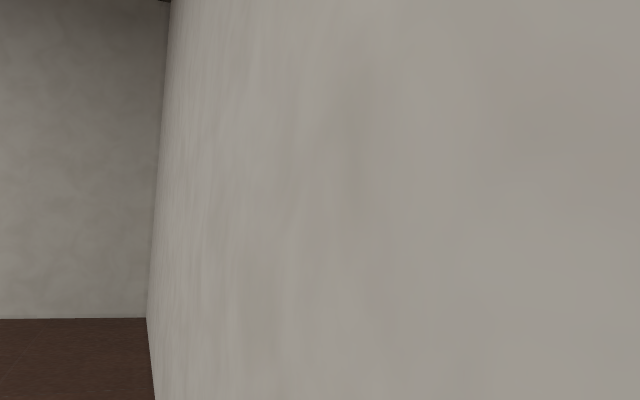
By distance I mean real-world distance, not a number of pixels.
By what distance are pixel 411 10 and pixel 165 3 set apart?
7.514 metres

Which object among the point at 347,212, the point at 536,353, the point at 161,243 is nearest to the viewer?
the point at 536,353

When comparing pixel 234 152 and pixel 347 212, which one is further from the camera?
pixel 234 152

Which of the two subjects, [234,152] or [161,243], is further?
[161,243]

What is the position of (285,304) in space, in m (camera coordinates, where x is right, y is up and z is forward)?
(-0.062, -0.188, 0.871)

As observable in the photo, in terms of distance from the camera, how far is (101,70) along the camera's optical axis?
22.307 feet

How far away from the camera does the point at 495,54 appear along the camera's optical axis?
1.300 feet

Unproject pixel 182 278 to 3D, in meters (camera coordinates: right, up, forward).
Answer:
(-0.735, -0.420, 2.591)

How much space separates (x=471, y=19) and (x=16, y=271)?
7311mm

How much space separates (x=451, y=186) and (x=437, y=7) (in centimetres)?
18.4

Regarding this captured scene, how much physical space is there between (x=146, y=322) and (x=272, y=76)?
6.263 metres

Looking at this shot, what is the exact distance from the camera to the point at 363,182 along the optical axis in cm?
60.9

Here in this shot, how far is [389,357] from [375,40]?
37.9 cm

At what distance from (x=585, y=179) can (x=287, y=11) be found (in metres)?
0.832

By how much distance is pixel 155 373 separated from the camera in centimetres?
406.5

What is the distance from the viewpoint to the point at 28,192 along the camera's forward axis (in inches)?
253.55

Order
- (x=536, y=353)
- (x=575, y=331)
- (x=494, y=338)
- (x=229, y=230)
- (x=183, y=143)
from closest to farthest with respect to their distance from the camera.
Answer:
1. (x=575, y=331)
2. (x=536, y=353)
3. (x=494, y=338)
4. (x=229, y=230)
5. (x=183, y=143)

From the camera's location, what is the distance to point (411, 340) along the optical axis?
1.576 feet

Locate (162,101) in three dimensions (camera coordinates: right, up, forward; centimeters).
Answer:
(-230.1, 143.9, 708.1)

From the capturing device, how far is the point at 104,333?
585.9 centimetres

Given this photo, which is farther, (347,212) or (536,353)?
(347,212)

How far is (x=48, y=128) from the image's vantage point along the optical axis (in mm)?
6544

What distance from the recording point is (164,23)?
7120mm
